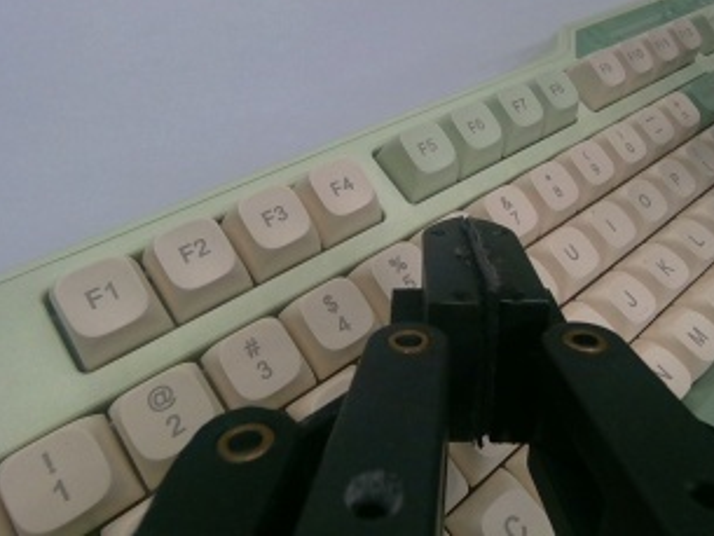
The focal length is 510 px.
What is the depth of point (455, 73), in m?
0.221
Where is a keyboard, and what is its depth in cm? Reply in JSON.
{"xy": [689, 176], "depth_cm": 17.0}
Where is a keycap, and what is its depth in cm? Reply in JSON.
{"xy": [111, 310], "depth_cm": 9.8}
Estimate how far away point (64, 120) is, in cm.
16.3
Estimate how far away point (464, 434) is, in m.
0.080
